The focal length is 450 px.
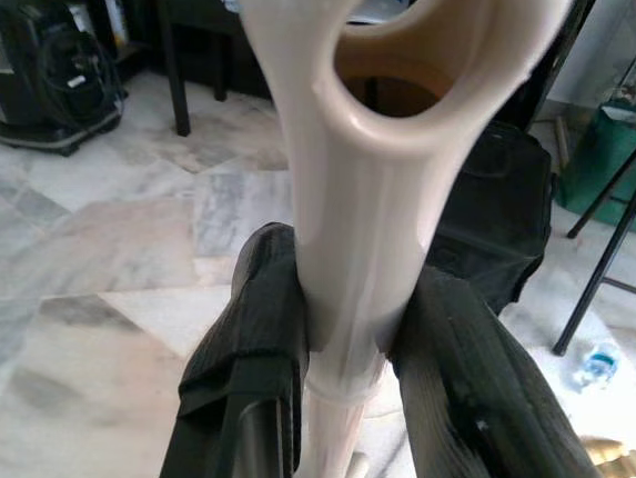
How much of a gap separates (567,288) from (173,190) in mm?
1005

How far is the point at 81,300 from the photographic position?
908mm

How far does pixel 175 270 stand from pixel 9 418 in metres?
0.391

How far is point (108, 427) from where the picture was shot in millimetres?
753

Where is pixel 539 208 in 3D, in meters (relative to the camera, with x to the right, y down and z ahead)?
(0.446, -0.061, 0.896)

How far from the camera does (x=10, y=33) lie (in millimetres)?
1029

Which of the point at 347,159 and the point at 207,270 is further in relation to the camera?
the point at 207,270

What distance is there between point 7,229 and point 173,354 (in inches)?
20.93

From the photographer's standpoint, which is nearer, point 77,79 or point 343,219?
point 343,219

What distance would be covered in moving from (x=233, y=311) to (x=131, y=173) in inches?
48.71

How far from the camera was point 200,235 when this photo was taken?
106.3 centimetres

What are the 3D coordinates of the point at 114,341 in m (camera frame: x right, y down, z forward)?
(-0.390, 0.198, 0.856)

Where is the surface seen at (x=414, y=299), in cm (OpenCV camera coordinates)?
(1.6, 1.0, 7.4)

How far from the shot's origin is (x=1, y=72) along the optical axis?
108.7 cm

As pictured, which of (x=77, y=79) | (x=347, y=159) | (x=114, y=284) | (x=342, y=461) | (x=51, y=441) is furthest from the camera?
(x=77, y=79)

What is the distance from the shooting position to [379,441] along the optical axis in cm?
77.6

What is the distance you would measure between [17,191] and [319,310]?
128.5 centimetres

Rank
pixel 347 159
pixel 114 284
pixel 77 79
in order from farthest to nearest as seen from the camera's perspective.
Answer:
pixel 77 79 → pixel 114 284 → pixel 347 159

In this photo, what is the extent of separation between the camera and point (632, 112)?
1223mm

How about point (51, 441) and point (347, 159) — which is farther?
point (51, 441)

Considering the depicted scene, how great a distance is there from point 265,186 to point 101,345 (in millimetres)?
572

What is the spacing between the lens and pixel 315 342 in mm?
86

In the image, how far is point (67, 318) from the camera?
0.879 meters
